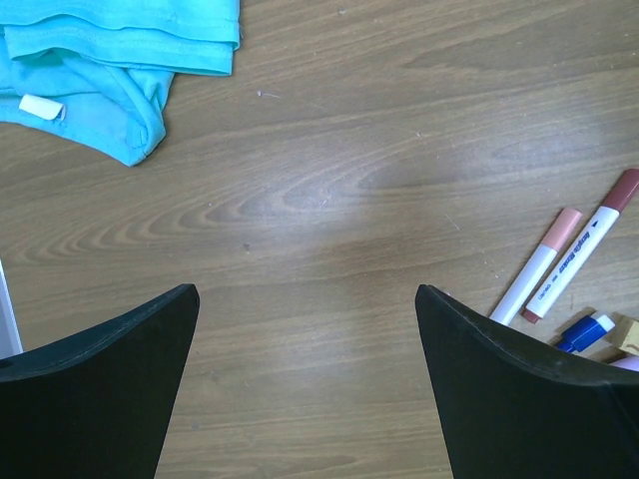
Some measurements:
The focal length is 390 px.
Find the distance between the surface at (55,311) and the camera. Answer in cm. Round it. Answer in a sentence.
The picture puts the surface at (55,311) at a depth of 33 cm.
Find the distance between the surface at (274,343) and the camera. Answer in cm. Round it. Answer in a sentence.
The picture puts the surface at (274,343) at a depth of 31 cm.
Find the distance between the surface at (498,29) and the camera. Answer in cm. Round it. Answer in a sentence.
The picture puts the surface at (498,29) at a depth of 27 cm.
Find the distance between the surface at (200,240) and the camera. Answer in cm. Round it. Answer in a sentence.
The picture puts the surface at (200,240) at a depth of 31 cm.
